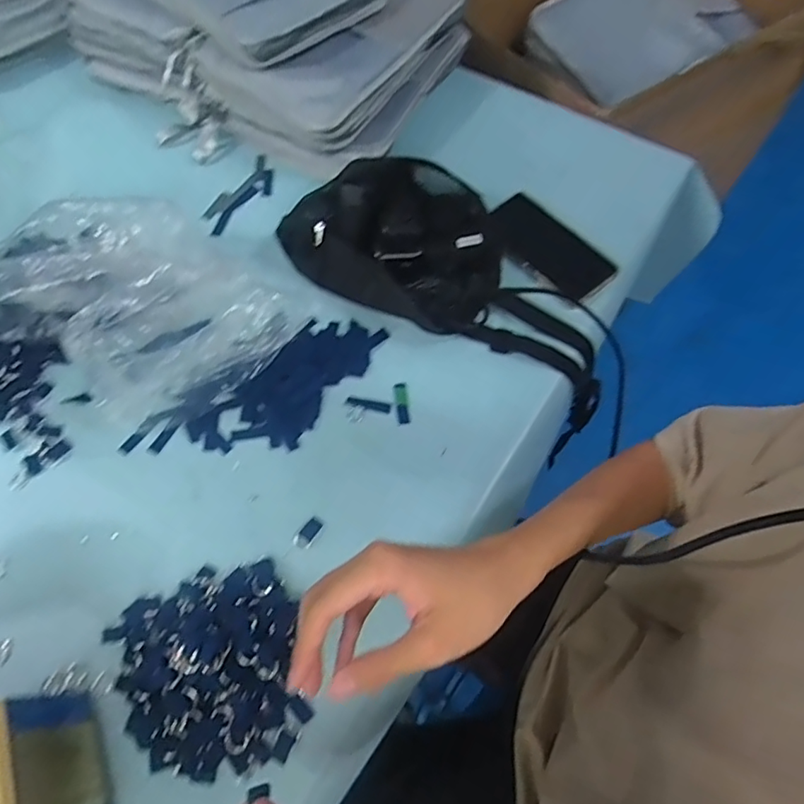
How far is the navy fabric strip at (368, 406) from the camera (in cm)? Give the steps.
Edges: (345, 400), (391, 409)
Real span ≈ 4.8 cm
Span in the image = √((391 - 345)² + (409 - 400)²) = 47 px
Focal length ≈ 550 px
Depth = focal length · real span / span in the image = 550 · 4.8 / 47 = 56.2 cm
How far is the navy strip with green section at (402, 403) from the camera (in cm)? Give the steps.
Edges: (400, 382), (404, 424)
Real span ≈ 4.4 cm
Span in the image = √((404 - 400)² + (424 - 382)²) = 42 px
Depth = focal length · real span / span in the image = 550 · 4.4 / 42 = 57.6 cm
